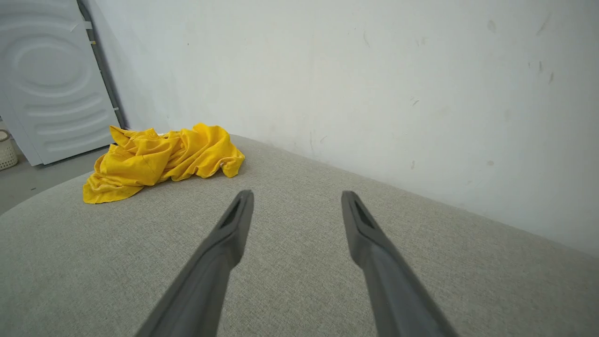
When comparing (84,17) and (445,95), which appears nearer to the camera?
(445,95)

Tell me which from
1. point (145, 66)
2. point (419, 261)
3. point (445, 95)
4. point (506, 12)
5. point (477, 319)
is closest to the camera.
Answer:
point (477, 319)

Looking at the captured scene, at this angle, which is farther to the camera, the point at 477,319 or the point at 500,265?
the point at 500,265

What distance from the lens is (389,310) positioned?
0.060 meters

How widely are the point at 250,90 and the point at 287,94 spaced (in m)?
0.145

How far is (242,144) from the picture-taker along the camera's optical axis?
54.9 cm

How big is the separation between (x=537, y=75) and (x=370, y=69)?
25.8 cm

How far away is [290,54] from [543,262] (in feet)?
1.909

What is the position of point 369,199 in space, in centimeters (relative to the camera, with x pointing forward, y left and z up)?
(35.3, -10.9, -5.0)

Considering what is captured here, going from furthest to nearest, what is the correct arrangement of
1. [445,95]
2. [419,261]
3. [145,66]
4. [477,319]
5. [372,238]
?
[145,66], [445,95], [419,261], [477,319], [372,238]

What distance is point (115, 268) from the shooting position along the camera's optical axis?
242mm

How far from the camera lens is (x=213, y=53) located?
2.389ft

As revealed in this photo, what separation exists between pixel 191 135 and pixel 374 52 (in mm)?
378

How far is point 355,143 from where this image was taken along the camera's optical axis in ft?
1.822

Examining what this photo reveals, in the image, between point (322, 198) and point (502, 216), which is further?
point (502, 216)

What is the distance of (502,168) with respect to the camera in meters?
0.393

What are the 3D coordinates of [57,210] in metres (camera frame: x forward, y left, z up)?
(0.338, 0.365, -0.067)

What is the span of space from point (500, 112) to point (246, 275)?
0.450 meters

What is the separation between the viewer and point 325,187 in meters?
0.379

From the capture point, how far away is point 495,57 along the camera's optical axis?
1.124 feet

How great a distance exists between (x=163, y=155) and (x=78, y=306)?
21.5 centimetres

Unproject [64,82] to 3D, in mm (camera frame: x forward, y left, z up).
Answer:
(1151, 1214, 439)

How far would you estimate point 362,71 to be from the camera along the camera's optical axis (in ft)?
1.565
